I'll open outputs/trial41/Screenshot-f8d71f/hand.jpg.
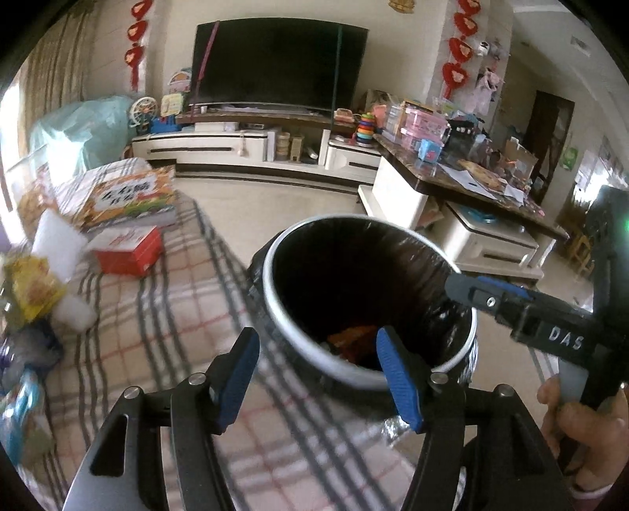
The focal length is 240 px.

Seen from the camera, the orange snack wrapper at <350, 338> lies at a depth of 32.7 centimeters.
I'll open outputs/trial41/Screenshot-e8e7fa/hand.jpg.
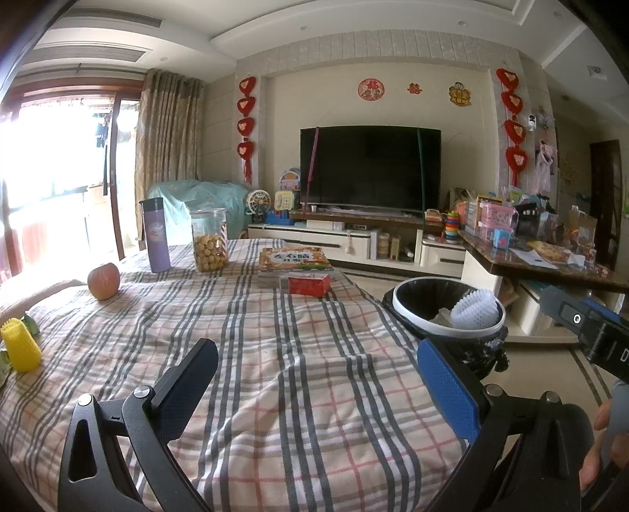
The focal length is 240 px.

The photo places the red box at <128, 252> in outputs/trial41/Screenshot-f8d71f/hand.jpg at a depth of 16.6 centimeters.
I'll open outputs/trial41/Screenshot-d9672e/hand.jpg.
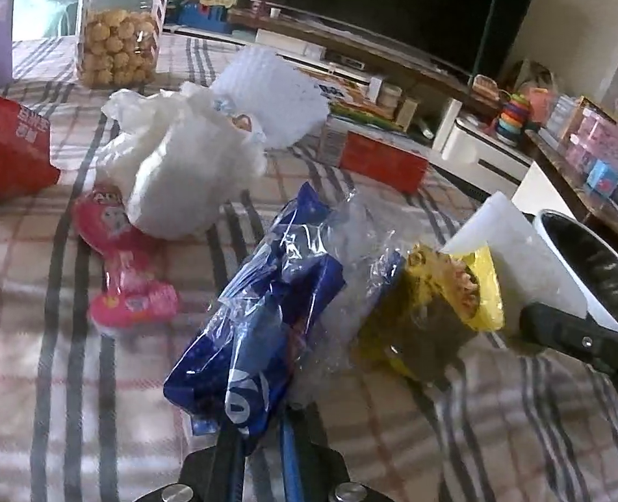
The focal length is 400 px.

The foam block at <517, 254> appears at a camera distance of 17.5 centimeters.
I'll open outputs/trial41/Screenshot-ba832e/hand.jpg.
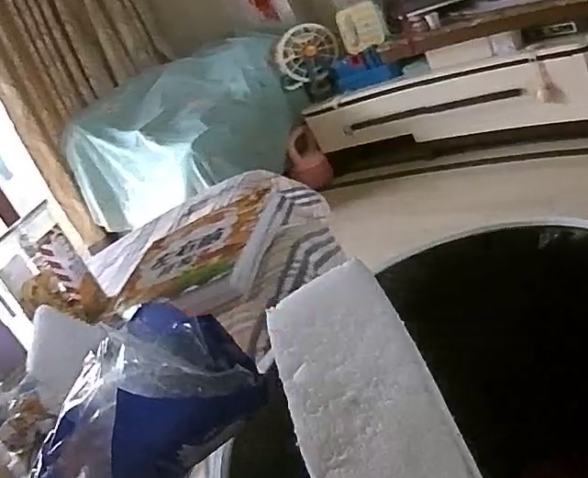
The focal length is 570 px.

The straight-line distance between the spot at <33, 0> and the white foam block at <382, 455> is 297.3 centimeters.
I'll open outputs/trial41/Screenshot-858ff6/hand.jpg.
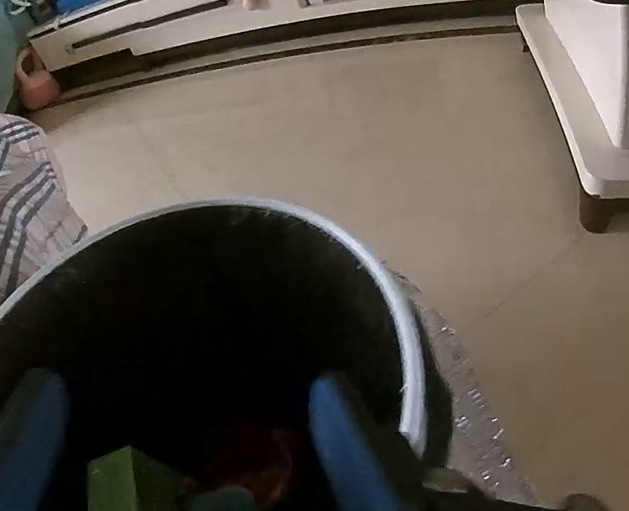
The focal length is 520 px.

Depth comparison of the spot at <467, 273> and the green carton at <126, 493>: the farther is the spot at <467, 273>.
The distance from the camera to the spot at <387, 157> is 108.3 centimeters.
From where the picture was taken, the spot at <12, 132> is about 59.3 centimeters away.
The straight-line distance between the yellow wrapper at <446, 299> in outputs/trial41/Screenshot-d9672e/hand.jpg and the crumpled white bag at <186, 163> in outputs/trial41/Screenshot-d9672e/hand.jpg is 12.1 centimeters.
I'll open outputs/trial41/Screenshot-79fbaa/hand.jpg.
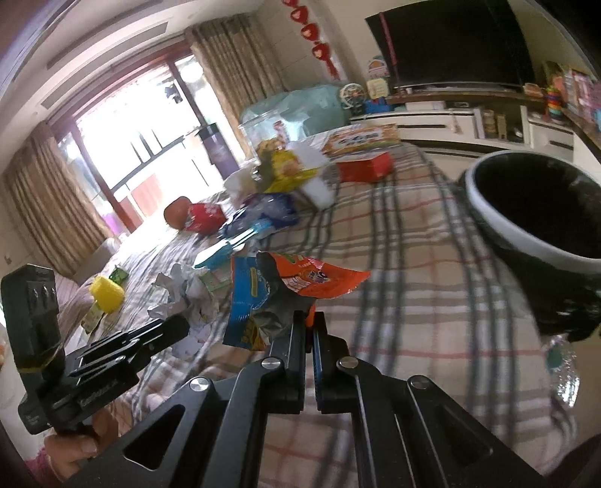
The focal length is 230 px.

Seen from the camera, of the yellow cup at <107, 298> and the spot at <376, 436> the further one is the yellow cup at <107, 298>.
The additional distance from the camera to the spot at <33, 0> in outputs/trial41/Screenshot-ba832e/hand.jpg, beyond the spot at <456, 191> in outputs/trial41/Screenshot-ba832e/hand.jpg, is 75.2 centimeters.
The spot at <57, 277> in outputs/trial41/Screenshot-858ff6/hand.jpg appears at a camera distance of 23.0 centimeters.
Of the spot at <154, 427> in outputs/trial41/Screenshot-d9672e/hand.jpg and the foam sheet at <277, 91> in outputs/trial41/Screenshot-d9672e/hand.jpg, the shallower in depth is the spot at <154, 427> in outputs/trial41/Screenshot-d9672e/hand.jpg.
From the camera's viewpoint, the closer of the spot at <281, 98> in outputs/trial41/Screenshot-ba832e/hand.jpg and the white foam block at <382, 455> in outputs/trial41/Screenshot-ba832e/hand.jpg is the white foam block at <382, 455> in outputs/trial41/Screenshot-ba832e/hand.jpg.
